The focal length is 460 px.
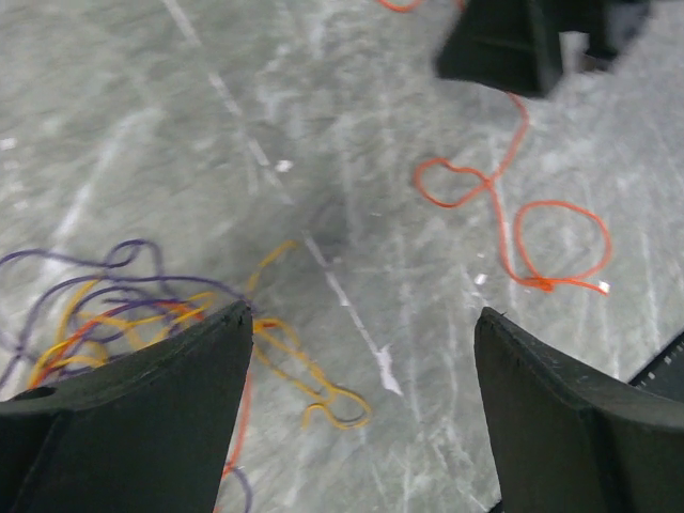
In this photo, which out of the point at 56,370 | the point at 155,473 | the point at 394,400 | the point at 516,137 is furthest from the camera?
the point at 516,137

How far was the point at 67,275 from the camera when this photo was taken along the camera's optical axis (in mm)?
233

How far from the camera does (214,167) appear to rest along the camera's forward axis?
25.3 centimetres

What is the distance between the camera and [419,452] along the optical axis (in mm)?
281

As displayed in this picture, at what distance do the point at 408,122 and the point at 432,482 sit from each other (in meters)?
0.225

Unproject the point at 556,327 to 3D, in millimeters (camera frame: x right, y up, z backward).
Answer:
(151, -50, -311)

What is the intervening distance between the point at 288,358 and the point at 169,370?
0.559ft

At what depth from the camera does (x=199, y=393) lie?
0.354ft

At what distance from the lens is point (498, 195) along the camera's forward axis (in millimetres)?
300

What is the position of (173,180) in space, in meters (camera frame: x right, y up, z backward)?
(-0.087, 0.040, -0.247)

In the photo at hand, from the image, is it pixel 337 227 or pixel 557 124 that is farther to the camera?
pixel 557 124

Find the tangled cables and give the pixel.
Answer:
[92,309]

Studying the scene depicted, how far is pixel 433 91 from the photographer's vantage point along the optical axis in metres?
0.290

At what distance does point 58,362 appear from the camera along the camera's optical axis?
23.1 centimetres

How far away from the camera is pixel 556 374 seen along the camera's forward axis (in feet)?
0.280

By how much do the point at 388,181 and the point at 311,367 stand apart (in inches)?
4.67

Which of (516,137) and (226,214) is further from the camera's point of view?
(516,137)

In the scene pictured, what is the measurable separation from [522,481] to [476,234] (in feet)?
0.708
